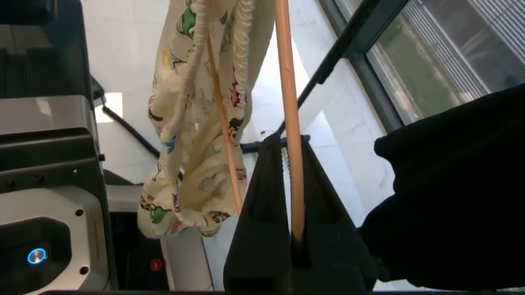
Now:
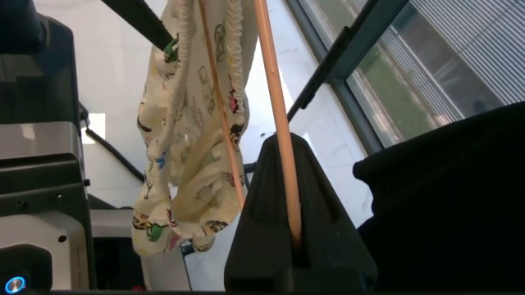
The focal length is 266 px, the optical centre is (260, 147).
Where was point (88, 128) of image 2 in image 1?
[104, 105]
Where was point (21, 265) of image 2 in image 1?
[41, 238]
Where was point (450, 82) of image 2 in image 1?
[478, 56]
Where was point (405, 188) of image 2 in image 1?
[430, 166]
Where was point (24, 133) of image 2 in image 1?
[40, 108]
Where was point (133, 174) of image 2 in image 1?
[149, 151]
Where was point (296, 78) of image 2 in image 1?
[313, 53]
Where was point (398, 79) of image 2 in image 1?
[422, 52]
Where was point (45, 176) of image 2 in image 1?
[60, 151]
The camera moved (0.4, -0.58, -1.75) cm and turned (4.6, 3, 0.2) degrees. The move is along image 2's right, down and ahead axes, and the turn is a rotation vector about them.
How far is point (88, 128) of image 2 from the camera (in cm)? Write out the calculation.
In image 1: (104, 105)
Lens distortion: small
Without the rotation = (104, 105) rotated by (-4.6, -3, -0.2) degrees = (86, 126)
Parallax in x = 86 − 88 = -2 px, too small to triangulate
Depth ≈ 109.0 cm
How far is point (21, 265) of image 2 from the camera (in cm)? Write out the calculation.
In image 1: (41, 238)
Lens distortion: small
Without the rotation = (41, 238) rotated by (-4.6, -3, -0.2) degrees = (9, 268)
Parallax in x = 9 − 21 = -12 px
Pixels from centre = 9 − 260 = -251 px
Depth = (focal length × move right − pixels from centre × move ahead) ÷ parallax = (266 × 0.4 − (-251) × (-1.75)) ÷ (-12) = (106.4 − 439.25) ÷ (-12) = -332.85 ÷ (-12) = 27.7 cm
